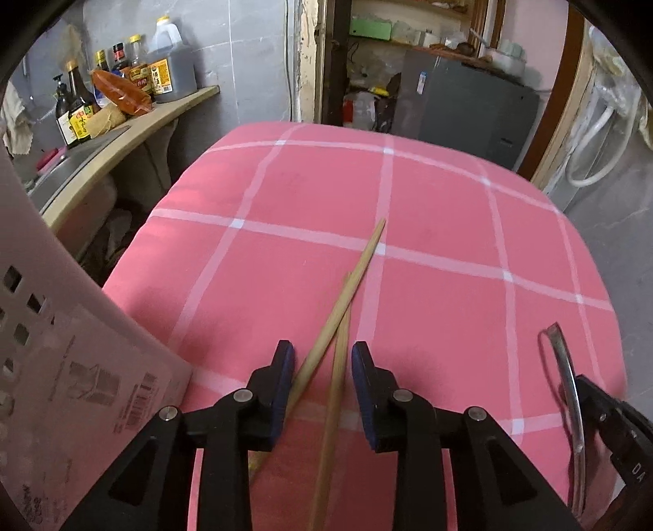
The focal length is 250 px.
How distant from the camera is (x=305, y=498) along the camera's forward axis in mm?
86

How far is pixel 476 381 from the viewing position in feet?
0.382

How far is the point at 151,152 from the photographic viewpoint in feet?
1.601

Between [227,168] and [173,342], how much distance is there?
16.2 centimetres

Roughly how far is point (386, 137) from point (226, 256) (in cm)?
19.4

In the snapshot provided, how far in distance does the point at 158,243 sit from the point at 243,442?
165 mm

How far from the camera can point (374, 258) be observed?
0.520 ft

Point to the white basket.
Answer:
(61, 368)

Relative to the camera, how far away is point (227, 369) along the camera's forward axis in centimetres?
11.9

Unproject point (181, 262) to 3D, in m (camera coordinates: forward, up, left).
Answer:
(0.156, 0.016, 0.099)

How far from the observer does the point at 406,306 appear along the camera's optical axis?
142 millimetres

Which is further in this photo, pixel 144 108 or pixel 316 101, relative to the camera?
pixel 316 101

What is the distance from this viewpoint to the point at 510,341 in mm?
127

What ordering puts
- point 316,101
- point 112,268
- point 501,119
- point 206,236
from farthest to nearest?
point 501,119 > point 112,268 > point 316,101 > point 206,236

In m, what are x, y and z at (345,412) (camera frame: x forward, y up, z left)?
(0.112, -0.063, -0.011)

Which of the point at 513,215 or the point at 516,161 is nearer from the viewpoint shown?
the point at 513,215

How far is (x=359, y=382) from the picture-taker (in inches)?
3.80

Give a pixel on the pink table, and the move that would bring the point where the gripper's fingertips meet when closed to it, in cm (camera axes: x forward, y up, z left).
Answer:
(449, 213), offset (4.4, 9.1, -10.0)

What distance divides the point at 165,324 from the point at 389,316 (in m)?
0.134
